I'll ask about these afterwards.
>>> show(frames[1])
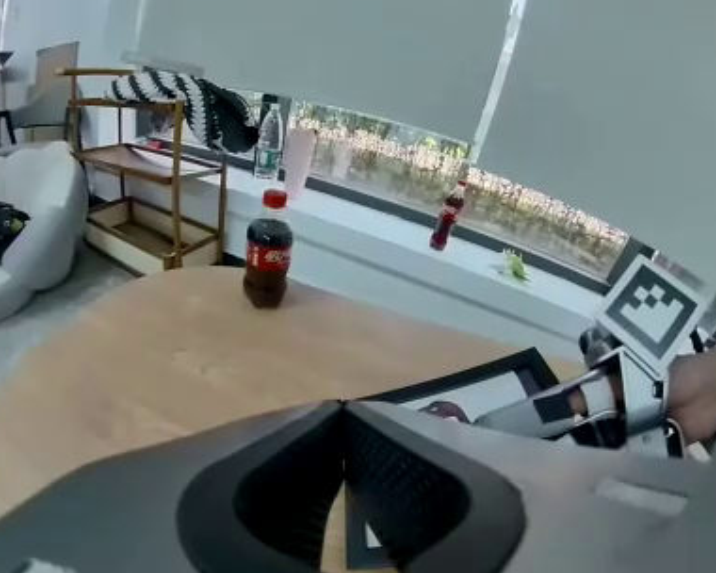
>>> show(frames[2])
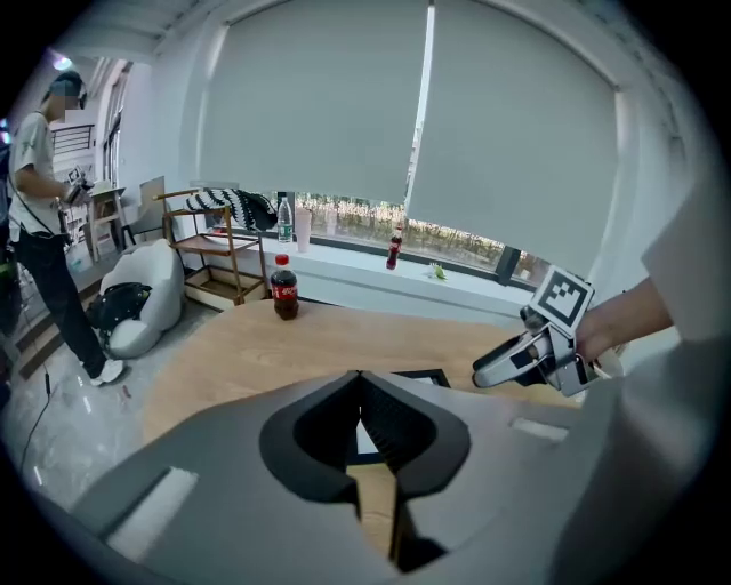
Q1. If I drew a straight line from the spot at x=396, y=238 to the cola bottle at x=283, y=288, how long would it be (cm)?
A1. about 72 cm

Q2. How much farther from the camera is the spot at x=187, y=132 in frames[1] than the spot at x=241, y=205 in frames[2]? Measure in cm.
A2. 56 cm

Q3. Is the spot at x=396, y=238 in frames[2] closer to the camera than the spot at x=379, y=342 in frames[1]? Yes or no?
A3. no

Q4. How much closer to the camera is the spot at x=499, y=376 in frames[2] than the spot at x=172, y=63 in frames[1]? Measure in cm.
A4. 47 cm

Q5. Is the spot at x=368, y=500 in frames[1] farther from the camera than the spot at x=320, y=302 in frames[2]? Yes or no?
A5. no

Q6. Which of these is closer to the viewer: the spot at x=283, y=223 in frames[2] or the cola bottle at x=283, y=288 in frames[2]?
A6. the cola bottle at x=283, y=288 in frames[2]

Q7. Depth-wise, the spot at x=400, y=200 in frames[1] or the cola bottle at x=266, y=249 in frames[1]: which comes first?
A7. the cola bottle at x=266, y=249 in frames[1]

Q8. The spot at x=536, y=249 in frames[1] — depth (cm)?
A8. about 111 cm

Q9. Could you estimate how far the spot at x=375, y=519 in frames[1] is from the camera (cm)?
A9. about 8 cm

